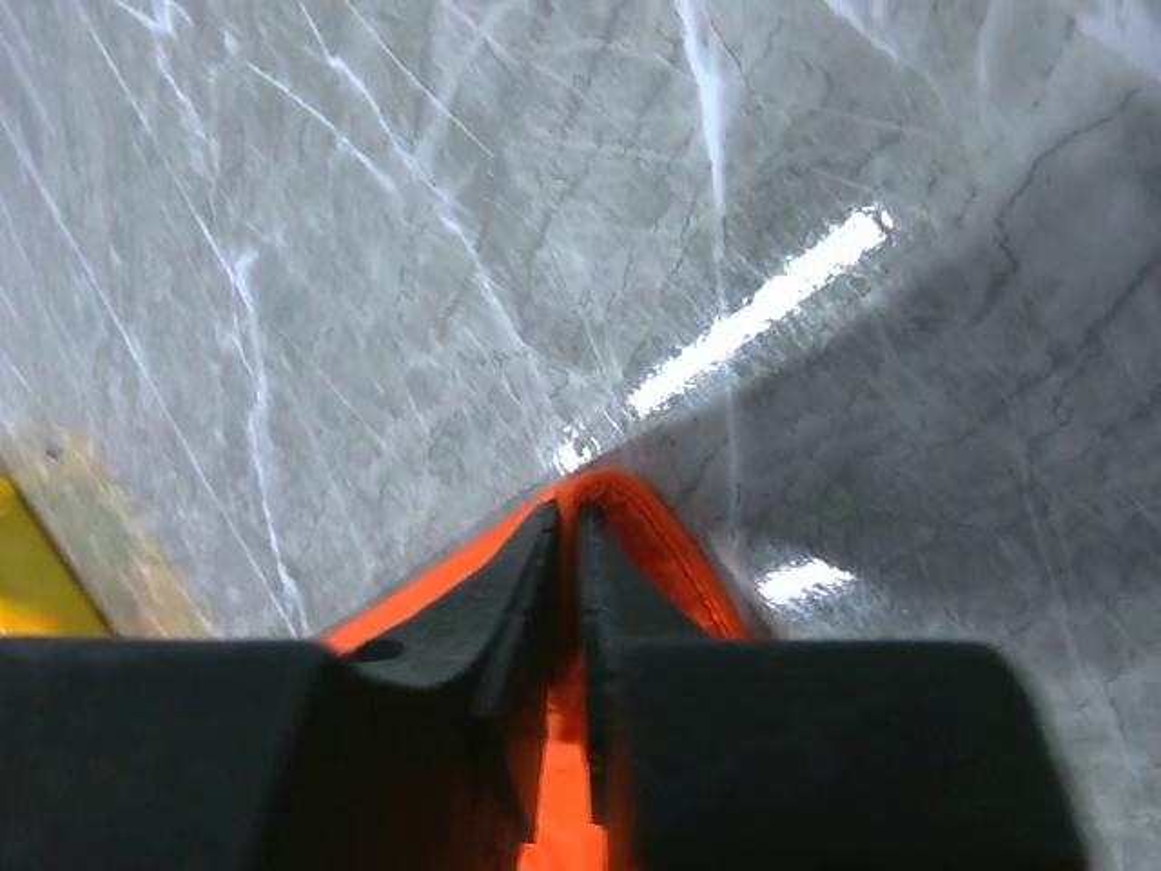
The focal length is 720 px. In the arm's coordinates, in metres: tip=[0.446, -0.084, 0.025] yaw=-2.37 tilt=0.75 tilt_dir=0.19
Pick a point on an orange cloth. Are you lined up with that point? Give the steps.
Orange cloth: at (630, 499)
Spot straight below the gripper: (569, 520)
Offset right in the picture: about 0.008 m
Offset up in the picture: about 0.004 m
Picture right, in the arm's axes = (cos(yaw), sin(yaw)) = (cos(-2.37), sin(-2.37)) = (-0.717, -0.697)
Picture up, in the arm's axes = (-sin(yaw), cos(yaw)) = (0.697, -0.717)
Move = offset right * picture right + offset up * picture up = 0.008 * (-0.717, -0.697) + 0.004 * (0.697, -0.717) = (-0.003, -0.008) m
Target = tip + move = (0.446, -0.084) + (-0.003, -0.008) = (0.443, -0.092) m
Distance to move = sqrt((-0.003)^2 + (-0.008)^2) = 0.009 m
Lined up (within 0.02 m)? 0.009 < 0.02, so yes
